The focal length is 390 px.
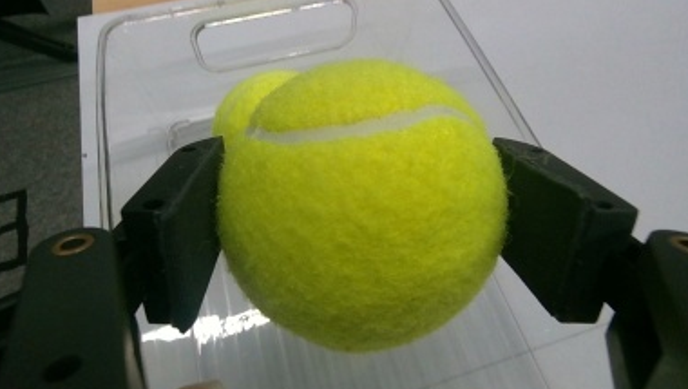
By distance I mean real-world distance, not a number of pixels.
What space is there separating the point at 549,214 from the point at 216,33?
0.259m

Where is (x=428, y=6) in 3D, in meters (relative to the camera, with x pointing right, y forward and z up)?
(0.046, 0.219, 0.104)

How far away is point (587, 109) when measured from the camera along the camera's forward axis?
257mm

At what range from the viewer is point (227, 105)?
0.568ft

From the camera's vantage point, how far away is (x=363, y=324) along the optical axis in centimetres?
8.1

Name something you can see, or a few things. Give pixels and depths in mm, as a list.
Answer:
- yellow tennis ball (361, 203): 75 mm
- bin (129, 64): 197 mm

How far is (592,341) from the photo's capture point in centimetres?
18.9

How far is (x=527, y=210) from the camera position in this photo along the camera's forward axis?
0.094m

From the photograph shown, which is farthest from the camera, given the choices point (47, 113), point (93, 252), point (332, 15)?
point (47, 113)

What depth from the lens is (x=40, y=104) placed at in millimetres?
1061

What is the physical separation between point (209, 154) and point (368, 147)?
0.043 meters

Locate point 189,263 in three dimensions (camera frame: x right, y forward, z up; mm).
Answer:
(-33, 81, -14)

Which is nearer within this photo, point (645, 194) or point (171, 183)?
point (171, 183)

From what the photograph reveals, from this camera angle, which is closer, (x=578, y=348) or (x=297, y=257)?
(x=297, y=257)

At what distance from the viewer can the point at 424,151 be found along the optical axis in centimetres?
7.8

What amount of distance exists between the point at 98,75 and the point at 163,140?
72mm

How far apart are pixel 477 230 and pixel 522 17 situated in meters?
0.276

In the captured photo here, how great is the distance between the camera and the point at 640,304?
0.072 meters
